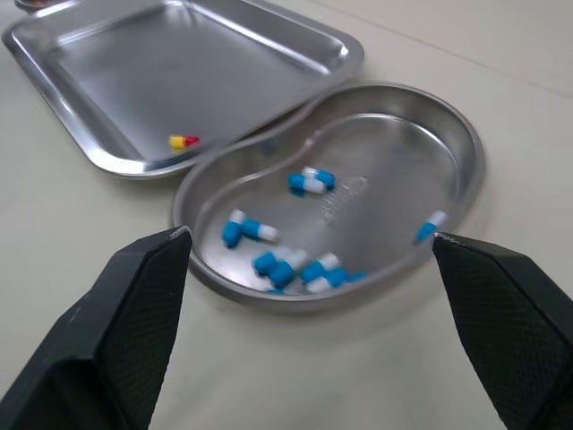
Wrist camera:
camera depth of the spot at column 182, row 55 - 328 mm
depth order the spot at column 322, row 346 vs the spot at column 162, row 328 - farther - the spot at column 322, row 346
the spot at column 209, row 402 depth estimate - 134 mm
